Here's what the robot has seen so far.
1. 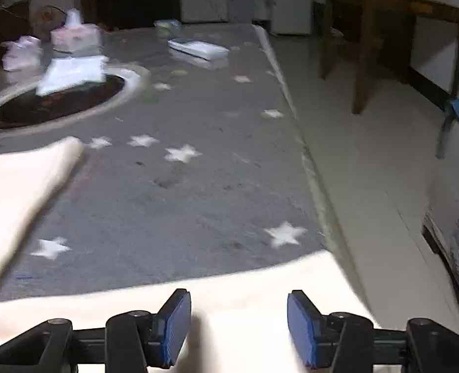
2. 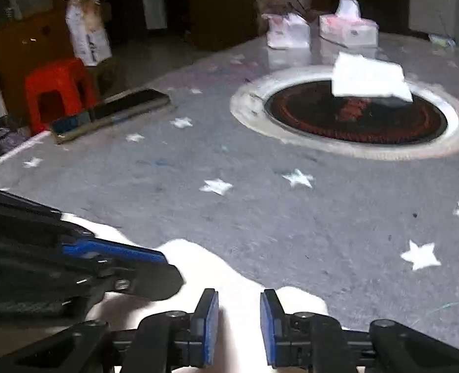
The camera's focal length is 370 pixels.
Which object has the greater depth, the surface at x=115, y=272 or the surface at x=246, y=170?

surface at x=246, y=170

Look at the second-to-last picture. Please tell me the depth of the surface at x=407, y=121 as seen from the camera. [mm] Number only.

2092

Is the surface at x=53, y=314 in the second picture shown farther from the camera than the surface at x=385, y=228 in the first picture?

no

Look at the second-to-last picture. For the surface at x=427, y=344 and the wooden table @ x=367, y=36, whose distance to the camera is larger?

wooden table @ x=367, y=36

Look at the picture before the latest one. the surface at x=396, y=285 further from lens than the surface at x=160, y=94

yes

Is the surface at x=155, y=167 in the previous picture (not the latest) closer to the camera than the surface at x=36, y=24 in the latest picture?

yes

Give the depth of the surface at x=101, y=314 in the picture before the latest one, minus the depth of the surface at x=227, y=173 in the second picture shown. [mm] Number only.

-147

